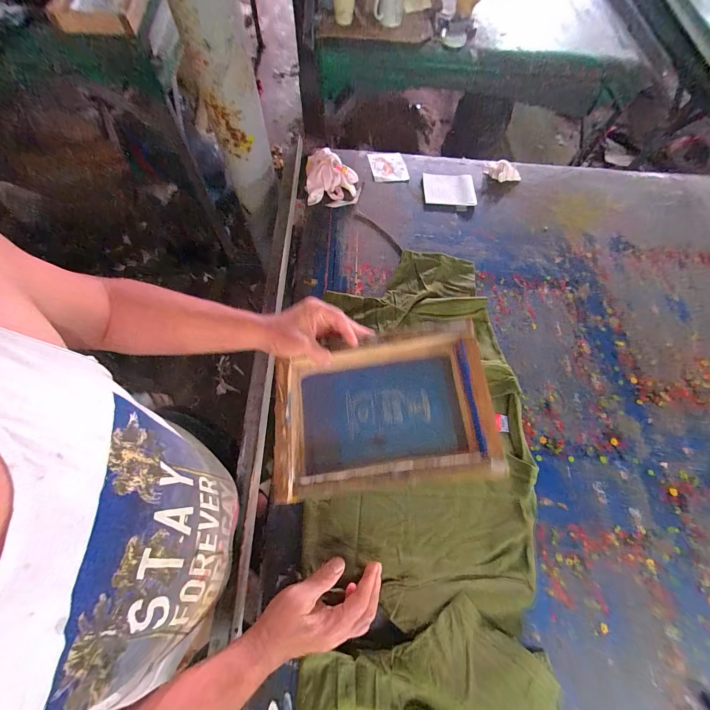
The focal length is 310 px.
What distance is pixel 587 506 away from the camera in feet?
1.629

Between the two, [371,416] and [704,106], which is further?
[704,106]

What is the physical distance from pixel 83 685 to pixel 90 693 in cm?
1.4

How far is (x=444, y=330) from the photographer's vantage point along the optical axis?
0.473 meters

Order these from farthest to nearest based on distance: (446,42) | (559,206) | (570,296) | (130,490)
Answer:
(446,42) > (559,206) > (570,296) > (130,490)

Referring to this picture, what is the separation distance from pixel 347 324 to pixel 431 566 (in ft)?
1.230

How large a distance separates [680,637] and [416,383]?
1.659ft

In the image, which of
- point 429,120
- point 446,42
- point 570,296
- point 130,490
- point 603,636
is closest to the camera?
point 130,490

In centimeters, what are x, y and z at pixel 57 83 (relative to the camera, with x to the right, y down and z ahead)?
(-97.2, -88.7, 100.8)

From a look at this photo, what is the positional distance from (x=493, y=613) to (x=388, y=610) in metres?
0.146

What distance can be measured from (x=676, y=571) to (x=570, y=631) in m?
0.196

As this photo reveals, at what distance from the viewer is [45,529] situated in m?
0.206

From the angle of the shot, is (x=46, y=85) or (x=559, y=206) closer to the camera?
(x=559, y=206)

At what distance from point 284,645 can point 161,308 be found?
1.443ft

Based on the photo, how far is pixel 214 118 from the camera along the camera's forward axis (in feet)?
2.200

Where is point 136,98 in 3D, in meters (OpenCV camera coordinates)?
(-0.743, -0.872, 1.048)

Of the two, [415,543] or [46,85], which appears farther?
[46,85]

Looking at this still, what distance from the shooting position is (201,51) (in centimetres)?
58.0

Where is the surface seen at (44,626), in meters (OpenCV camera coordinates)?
(-0.196, 0.171, 0.195)

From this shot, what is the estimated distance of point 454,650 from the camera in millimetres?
402

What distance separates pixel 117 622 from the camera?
24.4 cm

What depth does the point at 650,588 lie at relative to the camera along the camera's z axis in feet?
1.489

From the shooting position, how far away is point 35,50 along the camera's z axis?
0.936 m
